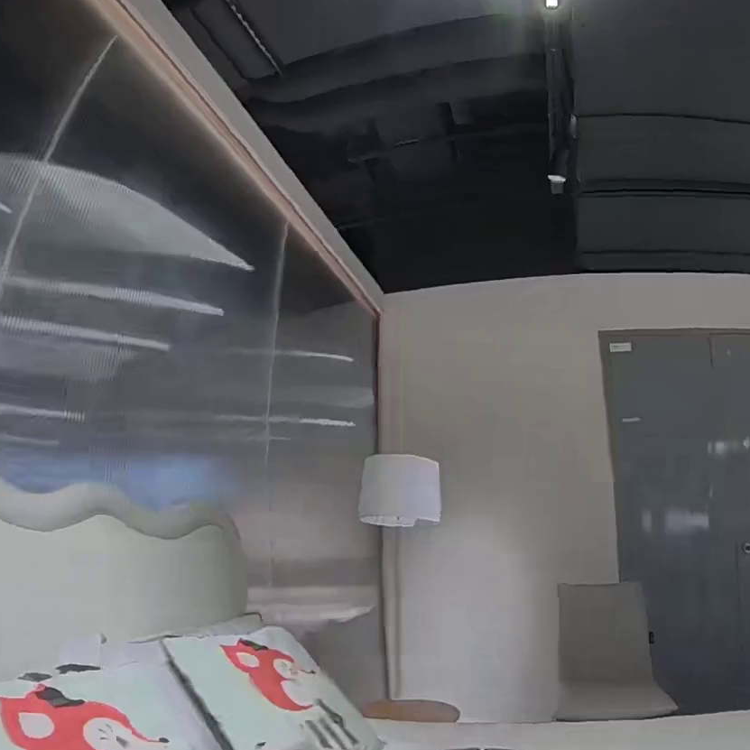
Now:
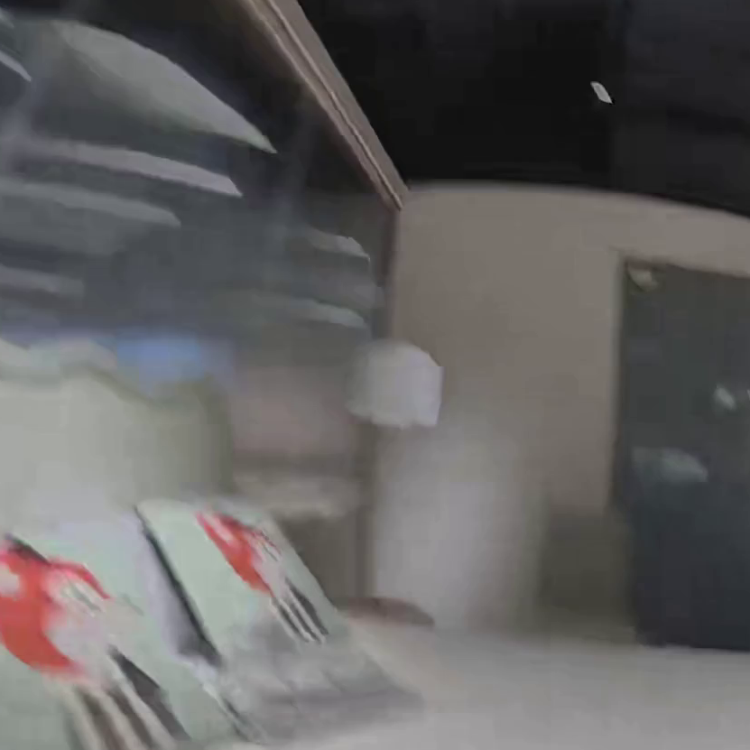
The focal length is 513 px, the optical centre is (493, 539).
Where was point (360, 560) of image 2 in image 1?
[385, 666]
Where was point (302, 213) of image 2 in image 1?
[287, 329]
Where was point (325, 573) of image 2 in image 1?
[351, 683]
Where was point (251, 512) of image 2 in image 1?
[272, 633]
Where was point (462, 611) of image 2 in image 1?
[488, 702]
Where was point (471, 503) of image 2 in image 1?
[486, 594]
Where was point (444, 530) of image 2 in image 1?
[462, 624]
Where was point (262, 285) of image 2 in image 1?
[256, 405]
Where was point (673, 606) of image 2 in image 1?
[700, 666]
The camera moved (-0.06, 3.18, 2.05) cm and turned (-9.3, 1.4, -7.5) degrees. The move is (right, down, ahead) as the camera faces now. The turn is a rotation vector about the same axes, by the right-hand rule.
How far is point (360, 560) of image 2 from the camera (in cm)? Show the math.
Match in image 1: (385, 666)
Lens distortion: small
With the camera's turn undone = (385, 666) rotated by (9.3, -1.4, 7.5) degrees = (365, 565)
Disparity in x = 365 - 360 = 5 px, too small to triangulate
Estimated depth ≈ 283.8 cm
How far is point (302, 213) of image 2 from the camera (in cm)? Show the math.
Match in image 1: (287, 329)
Lens distortion: too large to triangulate
Estimated depth ≈ 178.6 cm
